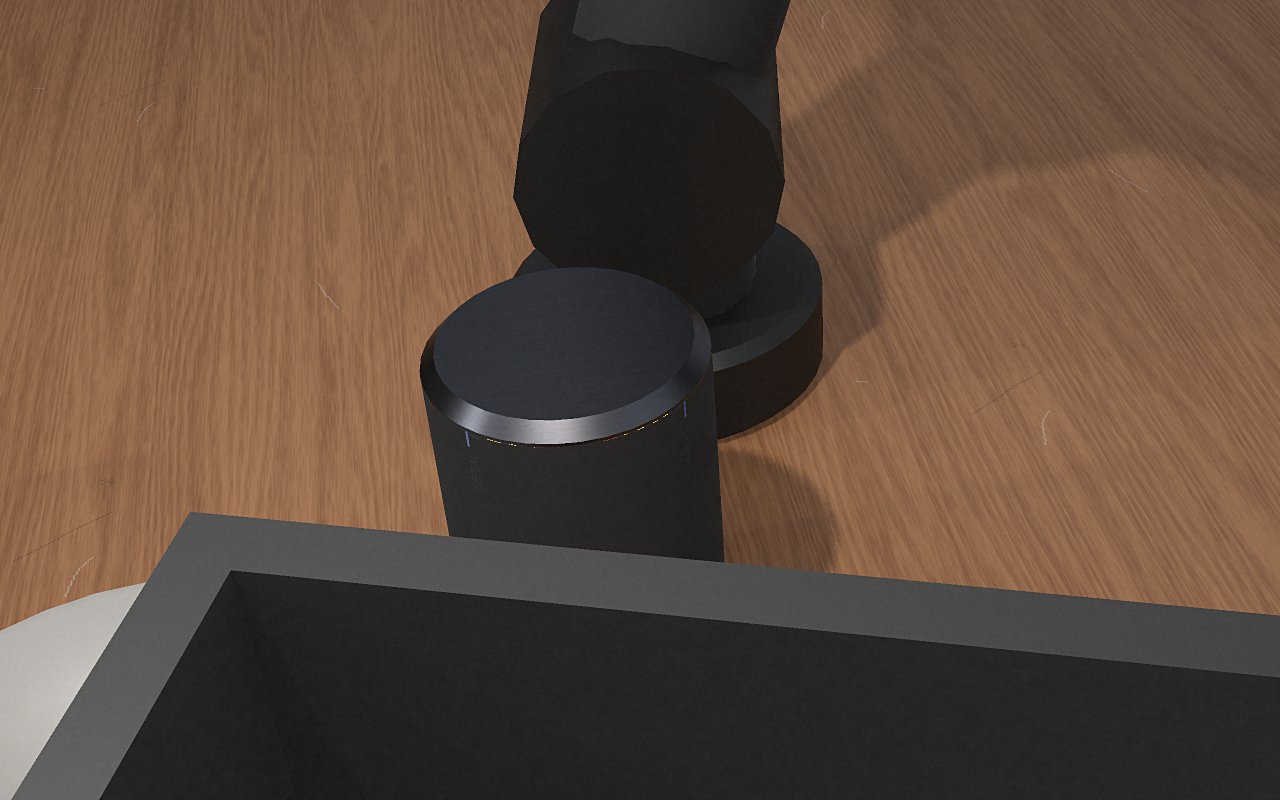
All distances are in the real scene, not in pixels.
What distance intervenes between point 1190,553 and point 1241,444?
5.6 cm

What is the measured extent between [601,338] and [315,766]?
0.712 ft

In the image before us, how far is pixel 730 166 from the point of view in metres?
0.533

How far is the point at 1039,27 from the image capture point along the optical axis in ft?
2.659

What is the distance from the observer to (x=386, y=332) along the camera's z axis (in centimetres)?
65.6

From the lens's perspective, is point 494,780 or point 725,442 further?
point 725,442

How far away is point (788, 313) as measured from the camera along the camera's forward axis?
1.924ft

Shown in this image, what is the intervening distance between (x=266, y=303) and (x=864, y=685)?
49.6cm

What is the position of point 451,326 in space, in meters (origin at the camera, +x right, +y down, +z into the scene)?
(-0.048, -0.019, 0.462)

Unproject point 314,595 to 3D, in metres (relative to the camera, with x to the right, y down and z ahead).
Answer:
(-0.041, 0.025, 0.227)

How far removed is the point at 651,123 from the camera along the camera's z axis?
20.67 inches

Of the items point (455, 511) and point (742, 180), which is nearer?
point (455, 511)

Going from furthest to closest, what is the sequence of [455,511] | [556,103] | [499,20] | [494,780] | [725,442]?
[499,20] → [725,442] → [556,103] → [455,511] → [494,780]

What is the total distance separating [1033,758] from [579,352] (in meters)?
0.246

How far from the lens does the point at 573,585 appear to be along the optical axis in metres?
0.221

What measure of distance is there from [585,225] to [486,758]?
32.3cm

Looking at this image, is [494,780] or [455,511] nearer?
[494,780]

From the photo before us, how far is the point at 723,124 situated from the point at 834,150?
0.220m

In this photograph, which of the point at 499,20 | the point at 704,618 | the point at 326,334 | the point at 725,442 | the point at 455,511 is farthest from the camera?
the point at 499,20

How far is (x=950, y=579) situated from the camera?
1.748ft

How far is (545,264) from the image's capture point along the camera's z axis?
2.035ft

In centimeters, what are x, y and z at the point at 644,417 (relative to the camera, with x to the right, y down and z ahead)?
(0.1, 0.4, 43.1)

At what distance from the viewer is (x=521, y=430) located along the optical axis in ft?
1.406
